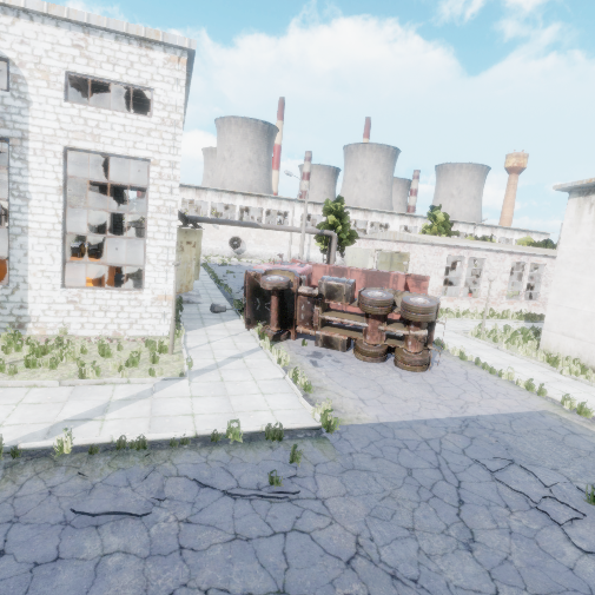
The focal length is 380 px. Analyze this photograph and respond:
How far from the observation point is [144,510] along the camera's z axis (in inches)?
243

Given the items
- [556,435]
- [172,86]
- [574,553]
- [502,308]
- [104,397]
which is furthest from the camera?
[502,308]

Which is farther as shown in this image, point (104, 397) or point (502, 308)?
point (502, 308)

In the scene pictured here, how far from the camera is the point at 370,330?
15.0 metres

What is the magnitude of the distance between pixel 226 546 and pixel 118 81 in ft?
48.6

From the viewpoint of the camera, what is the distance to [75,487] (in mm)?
6567

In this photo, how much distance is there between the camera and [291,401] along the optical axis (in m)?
10.8

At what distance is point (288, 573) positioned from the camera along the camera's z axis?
17.7ft

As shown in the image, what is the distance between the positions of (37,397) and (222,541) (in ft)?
21.6

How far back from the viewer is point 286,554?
5.70m

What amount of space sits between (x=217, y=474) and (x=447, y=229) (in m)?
45.5

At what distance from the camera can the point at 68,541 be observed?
18.1ft

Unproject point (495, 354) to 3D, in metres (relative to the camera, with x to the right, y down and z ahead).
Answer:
(9.40, 2.67, 18.13)

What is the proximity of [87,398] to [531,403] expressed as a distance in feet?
43.7

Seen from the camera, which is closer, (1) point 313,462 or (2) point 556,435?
(1) point 313,462

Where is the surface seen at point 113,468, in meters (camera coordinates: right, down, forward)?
(-3.46, 3.20, 7.16)

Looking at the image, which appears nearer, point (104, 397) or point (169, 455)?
point (169, 455)

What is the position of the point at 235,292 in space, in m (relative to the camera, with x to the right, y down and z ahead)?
(-4.57, -0.37, 27.45)

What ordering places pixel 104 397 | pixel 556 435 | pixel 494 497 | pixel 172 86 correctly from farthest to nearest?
pixel 172 86, pixel 556 435, pixel 104 397, pixel 494 497

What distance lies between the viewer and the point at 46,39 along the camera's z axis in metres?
12.4

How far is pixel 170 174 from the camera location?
14393mm

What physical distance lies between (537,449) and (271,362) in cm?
820

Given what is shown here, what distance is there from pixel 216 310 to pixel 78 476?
43.9 feet
